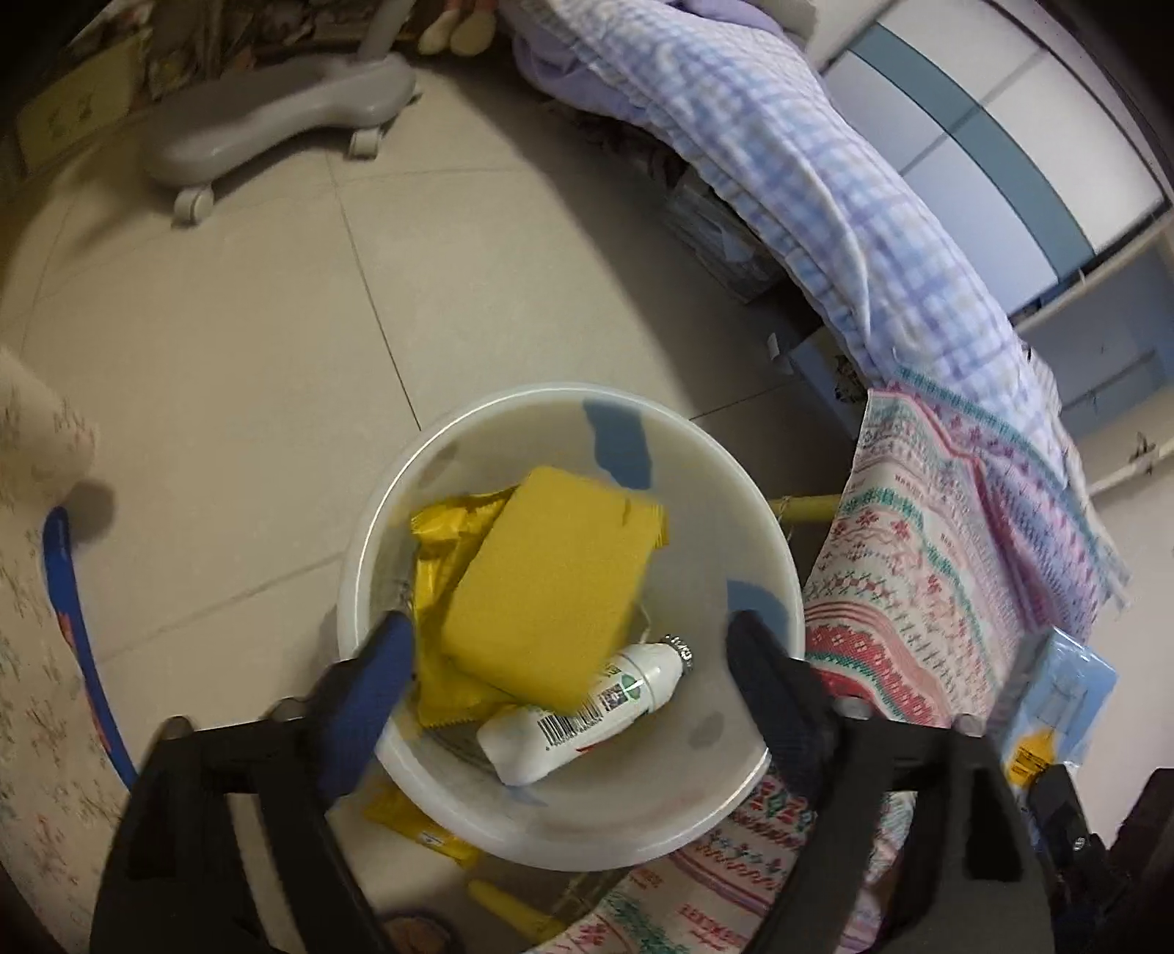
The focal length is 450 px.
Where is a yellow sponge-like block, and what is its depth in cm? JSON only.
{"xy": [544, 601], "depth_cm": 17.6}
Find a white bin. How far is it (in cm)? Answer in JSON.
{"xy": [666, 780], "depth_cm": 16.3}
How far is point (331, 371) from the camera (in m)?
0.45
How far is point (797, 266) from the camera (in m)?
0.48
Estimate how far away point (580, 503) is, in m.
0.20
